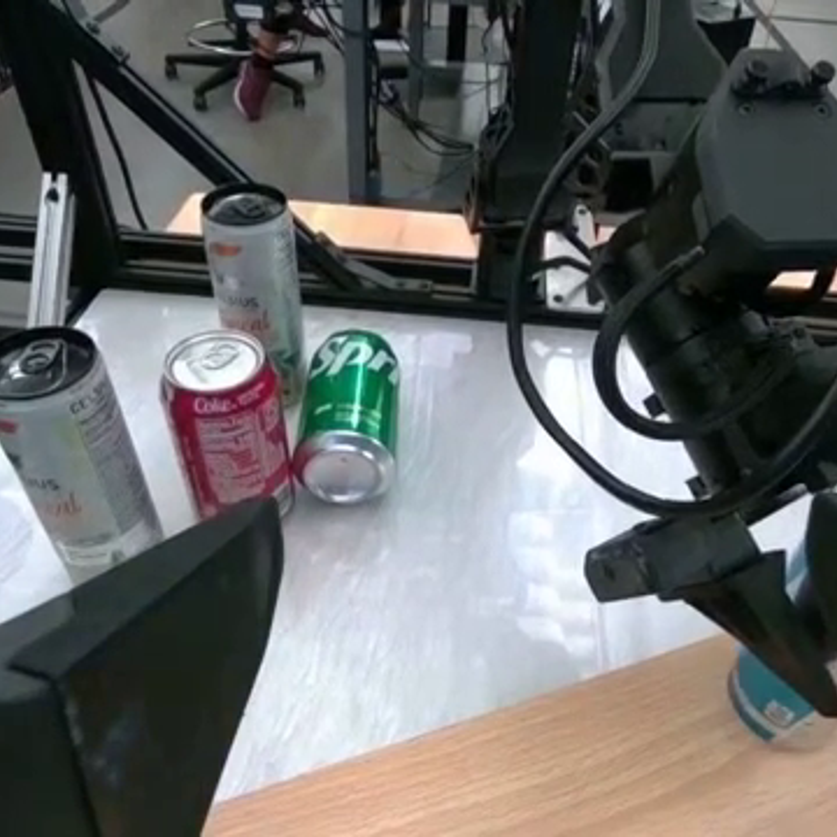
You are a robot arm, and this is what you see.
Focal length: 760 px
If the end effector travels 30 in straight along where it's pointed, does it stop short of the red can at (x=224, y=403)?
No.
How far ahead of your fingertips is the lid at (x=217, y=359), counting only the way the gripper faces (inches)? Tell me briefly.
12.4 in forward.
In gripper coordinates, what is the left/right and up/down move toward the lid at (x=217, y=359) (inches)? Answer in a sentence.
To center the lid at (x=217, y=359) on the tool axis, the gripper moves 6.1 in left and 2.5 in down.
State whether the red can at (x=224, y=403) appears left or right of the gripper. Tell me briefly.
Left.
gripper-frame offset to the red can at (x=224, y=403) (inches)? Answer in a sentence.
It's 5.8 in left, 3.2 in down and 11.5 in forward.
